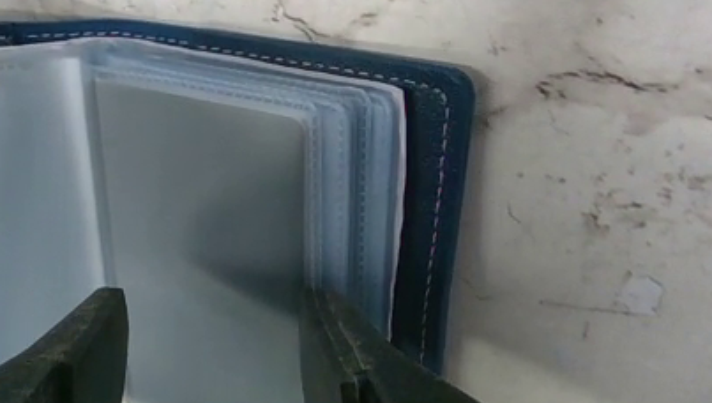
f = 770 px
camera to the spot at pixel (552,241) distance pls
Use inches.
Looks like 5.5in.
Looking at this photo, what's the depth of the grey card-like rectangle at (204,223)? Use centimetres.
The camera is 15.4cm from the grey card-like rectangle at (204,223).
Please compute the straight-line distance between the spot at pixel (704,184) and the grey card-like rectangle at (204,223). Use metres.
0.089m
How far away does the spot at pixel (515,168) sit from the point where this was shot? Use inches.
The spot at pixel (515,168) sits about 5.4in away.
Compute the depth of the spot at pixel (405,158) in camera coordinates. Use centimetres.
Depth: 13.8cm.
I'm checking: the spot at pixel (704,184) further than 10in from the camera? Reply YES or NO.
NO.
